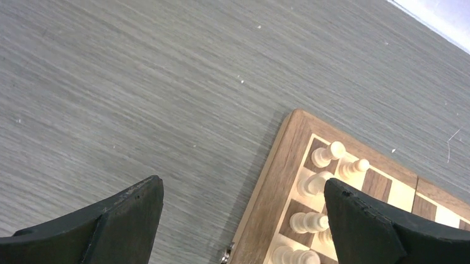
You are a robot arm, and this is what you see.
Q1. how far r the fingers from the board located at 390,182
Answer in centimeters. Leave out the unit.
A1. 17.3

